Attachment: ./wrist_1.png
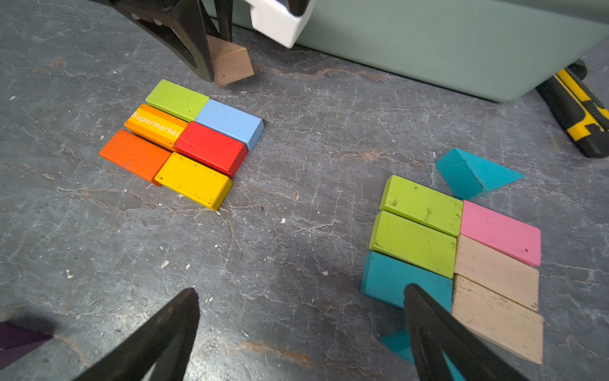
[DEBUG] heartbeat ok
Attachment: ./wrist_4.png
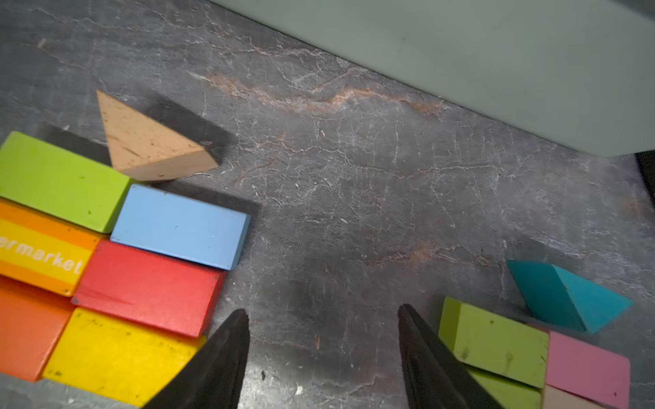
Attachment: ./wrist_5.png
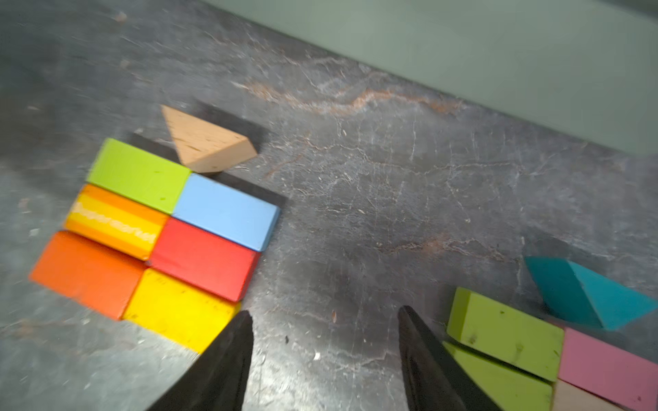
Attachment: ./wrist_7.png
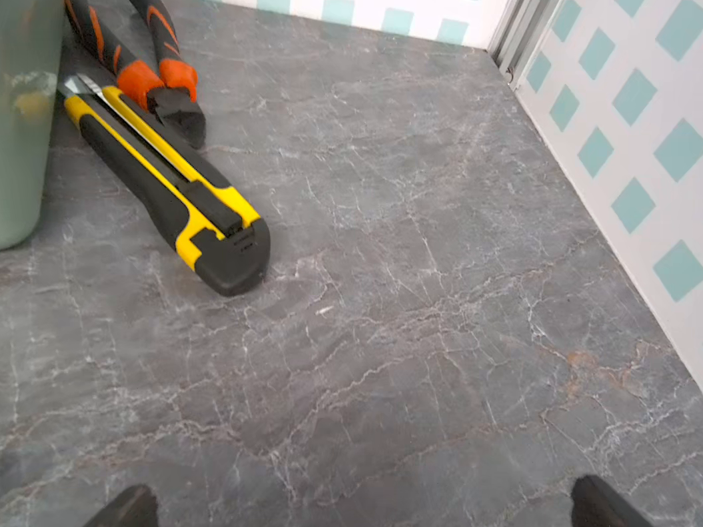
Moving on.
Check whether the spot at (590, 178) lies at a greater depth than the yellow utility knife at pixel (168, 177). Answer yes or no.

yes

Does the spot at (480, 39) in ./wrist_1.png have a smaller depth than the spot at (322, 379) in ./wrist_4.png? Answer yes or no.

no

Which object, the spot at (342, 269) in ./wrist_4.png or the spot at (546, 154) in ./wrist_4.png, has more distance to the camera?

the spot at (546, 154) in ./wrist_4.png

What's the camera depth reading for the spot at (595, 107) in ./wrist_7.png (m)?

0.386 m

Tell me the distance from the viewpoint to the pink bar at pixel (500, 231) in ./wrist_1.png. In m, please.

0.169 m

